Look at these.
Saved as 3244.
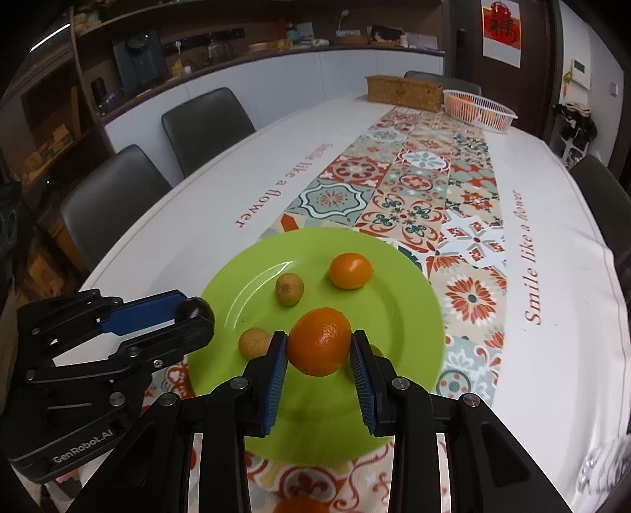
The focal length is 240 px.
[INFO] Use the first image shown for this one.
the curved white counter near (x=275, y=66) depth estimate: 1008 millimetres
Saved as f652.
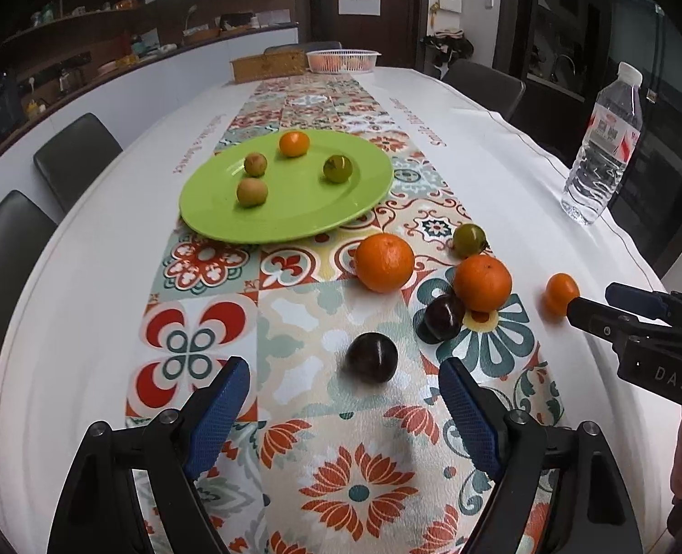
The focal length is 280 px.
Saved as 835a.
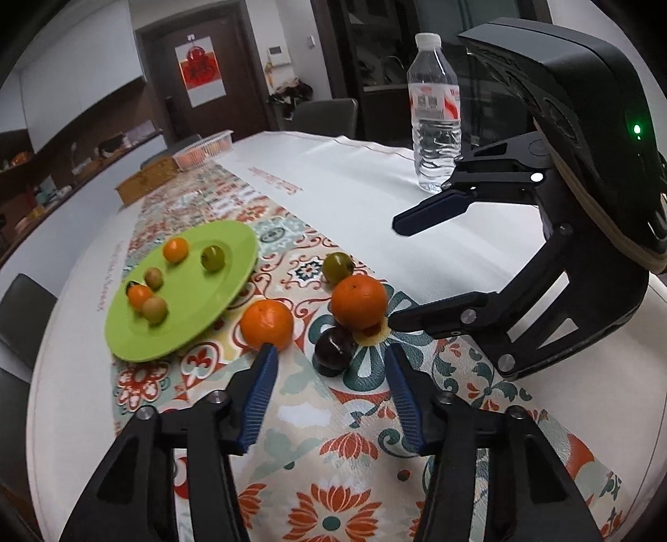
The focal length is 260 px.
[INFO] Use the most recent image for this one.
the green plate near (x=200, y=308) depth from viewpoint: 224 millimetres
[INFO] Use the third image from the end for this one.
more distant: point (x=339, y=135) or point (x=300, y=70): point (x=300, y=70)
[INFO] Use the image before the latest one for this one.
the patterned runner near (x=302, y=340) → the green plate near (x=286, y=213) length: 123 millimetres
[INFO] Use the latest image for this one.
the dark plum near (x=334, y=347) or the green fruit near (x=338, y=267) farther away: the green fruit
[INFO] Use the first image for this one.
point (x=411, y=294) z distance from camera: 198 millimetres
